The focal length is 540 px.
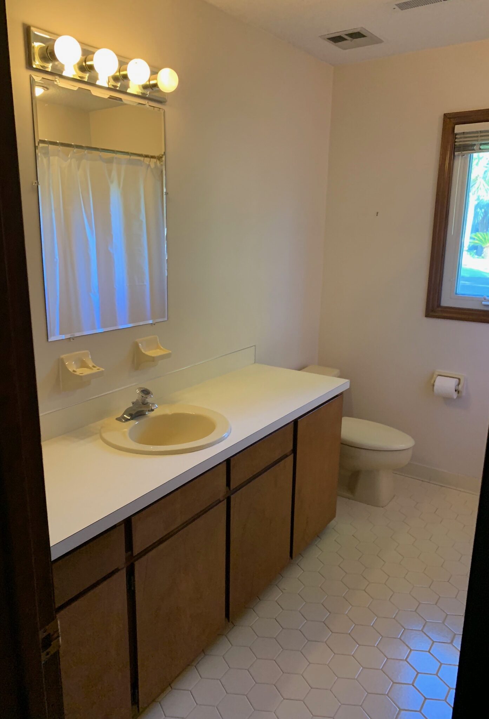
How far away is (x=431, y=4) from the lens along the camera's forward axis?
2.25 m

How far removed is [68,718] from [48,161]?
5.22 feet

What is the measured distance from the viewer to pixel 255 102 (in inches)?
102

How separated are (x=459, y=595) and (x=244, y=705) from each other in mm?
1085

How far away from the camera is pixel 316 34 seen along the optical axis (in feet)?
8.63

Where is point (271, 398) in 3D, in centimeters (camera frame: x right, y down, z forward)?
(12, 17, 232)

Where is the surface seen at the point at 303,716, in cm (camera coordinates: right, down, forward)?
(19, 116, 176)

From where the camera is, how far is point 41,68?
5.39ft

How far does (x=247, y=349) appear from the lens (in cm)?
283

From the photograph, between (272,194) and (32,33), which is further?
(272,194)

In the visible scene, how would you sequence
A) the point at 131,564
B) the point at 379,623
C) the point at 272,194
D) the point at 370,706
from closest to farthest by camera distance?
1. the point at 131,564
2. the point at 370,706
3. the point at 379,623
4. the point at 272,194

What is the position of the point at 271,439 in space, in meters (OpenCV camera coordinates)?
(0.10, 0.31, 2.08)

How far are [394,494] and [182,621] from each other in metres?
1.79

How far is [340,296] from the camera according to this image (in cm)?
345

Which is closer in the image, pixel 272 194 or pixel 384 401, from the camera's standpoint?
pixel 272 194

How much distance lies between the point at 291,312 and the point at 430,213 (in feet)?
3.13

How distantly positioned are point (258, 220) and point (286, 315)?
63 cm

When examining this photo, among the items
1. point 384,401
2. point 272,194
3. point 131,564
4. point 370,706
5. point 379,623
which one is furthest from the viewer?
point 384,401

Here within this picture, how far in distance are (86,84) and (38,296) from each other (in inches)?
28.6

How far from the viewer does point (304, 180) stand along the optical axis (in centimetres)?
311

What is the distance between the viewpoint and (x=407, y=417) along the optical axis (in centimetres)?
335

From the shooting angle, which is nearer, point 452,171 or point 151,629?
point 151,629

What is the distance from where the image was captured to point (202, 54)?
224 centimetres
